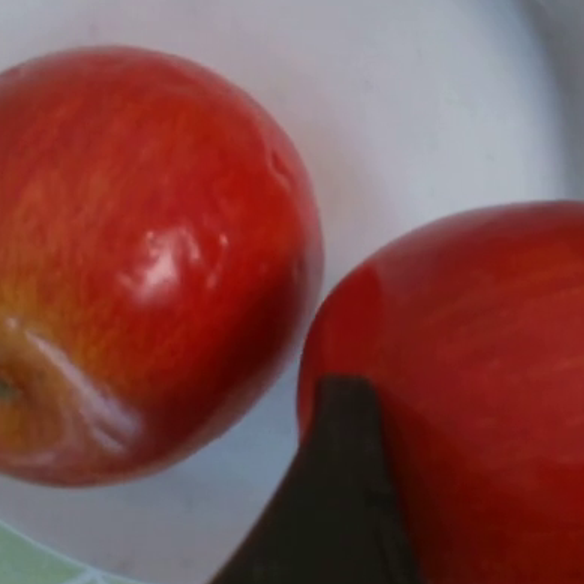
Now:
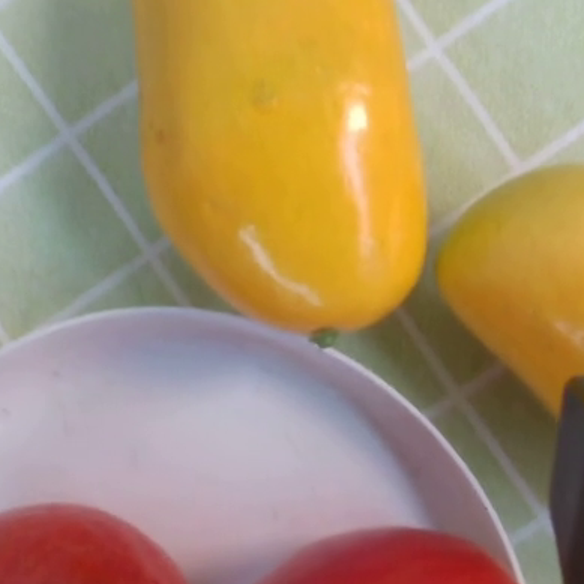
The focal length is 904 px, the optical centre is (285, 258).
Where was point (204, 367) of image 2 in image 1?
out of view
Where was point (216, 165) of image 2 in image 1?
out of view
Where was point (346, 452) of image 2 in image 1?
[473, 10]
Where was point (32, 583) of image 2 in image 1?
[121, 124]
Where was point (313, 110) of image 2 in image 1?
out of view
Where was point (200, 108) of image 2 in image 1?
out of view
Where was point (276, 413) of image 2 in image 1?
out of view
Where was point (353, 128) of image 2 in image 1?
out of view
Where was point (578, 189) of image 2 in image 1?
out of view
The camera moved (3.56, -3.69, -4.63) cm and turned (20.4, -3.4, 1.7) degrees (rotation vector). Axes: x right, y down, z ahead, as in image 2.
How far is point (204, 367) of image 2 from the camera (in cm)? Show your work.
Same point in image 1: out of view, so can't triangulate
Estimated depth ≈ 25.2 cm
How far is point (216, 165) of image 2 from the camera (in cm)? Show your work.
Same point in image 1: out of view, so can't triangulate
Estimated depth ≈ 19.8 cm
